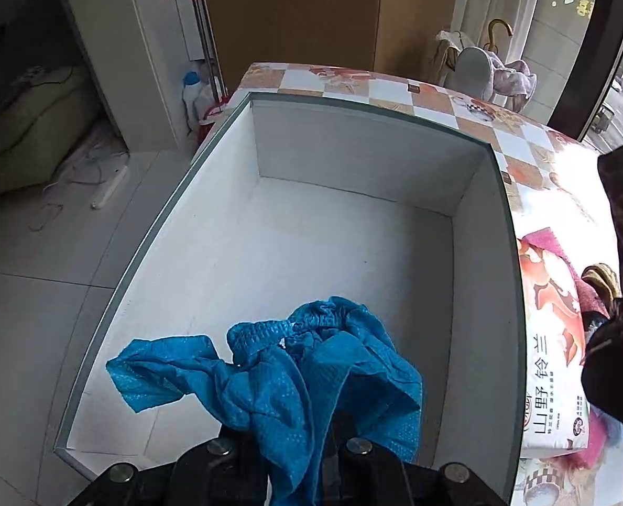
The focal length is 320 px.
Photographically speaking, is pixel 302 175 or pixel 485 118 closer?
pixel 302 175

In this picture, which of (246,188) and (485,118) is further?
(485,118)

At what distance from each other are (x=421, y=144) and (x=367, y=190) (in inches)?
2.99

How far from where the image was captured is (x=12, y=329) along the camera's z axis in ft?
2.47

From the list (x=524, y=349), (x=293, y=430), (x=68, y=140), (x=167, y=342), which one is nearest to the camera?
(x=293, y=430)

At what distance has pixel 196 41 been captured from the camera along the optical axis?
1.07 meters

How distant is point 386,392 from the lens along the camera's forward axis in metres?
0.10

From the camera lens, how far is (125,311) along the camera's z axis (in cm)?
14.8

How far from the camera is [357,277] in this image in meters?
0.26

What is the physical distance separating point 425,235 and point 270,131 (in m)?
0.17

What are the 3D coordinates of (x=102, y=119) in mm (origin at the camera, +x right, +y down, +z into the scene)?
(-1034, -737, 1305)

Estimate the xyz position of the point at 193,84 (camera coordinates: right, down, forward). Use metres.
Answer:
(-0.464, -0.724, 1.149)

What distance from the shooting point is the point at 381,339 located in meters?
0.11

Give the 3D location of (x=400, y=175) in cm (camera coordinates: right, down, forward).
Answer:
(8.0, -7.2, 27.9)

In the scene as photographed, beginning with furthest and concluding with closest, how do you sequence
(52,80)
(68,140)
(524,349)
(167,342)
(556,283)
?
(68,140) > (52,80) > (556,283) > (524,349) > (167,342)

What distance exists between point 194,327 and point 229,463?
0.18 meters

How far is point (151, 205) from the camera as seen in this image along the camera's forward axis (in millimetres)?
1046

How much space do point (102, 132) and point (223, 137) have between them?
1.58m

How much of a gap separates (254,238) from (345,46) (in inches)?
36.28

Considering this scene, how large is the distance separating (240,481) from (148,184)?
1251 mm

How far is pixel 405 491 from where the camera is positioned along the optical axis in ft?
0.18

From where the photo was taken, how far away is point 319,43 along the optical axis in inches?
35.94

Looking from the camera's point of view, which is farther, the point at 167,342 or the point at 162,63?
the point at 162,63
